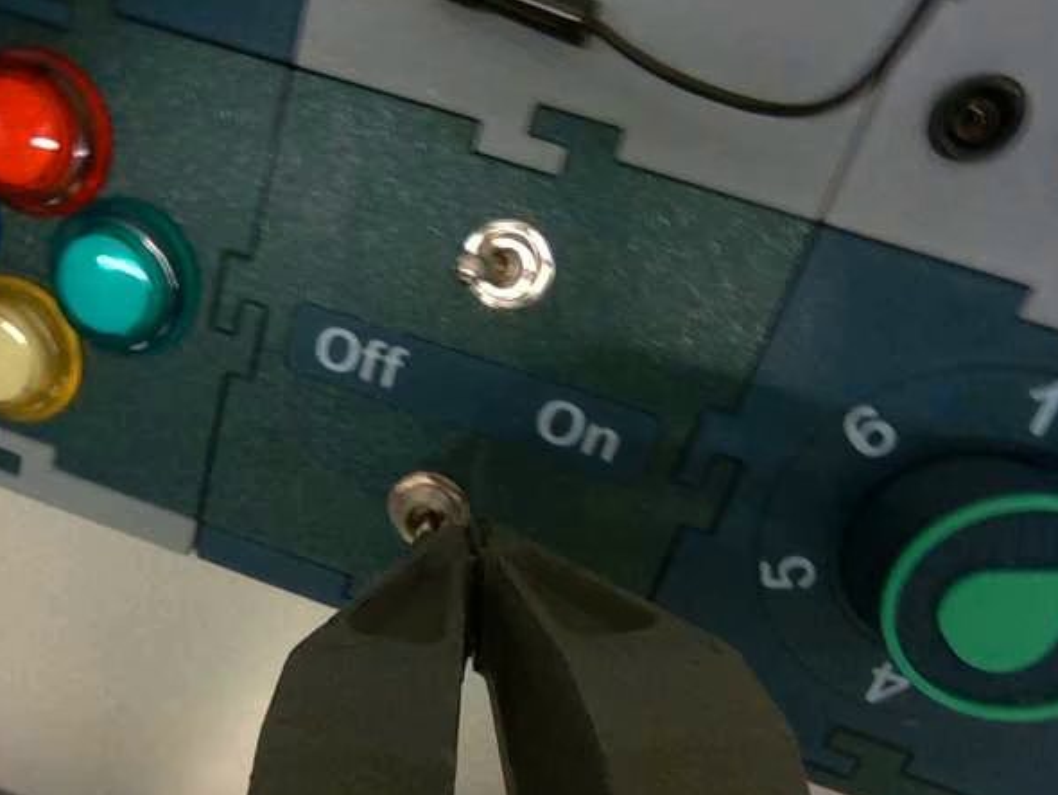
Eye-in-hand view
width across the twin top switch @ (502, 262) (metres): 0.017
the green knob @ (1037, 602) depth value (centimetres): 12.5
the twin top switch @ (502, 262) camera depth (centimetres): 14.6
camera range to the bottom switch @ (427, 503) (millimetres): 161
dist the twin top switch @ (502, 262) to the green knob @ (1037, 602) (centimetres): 10.7
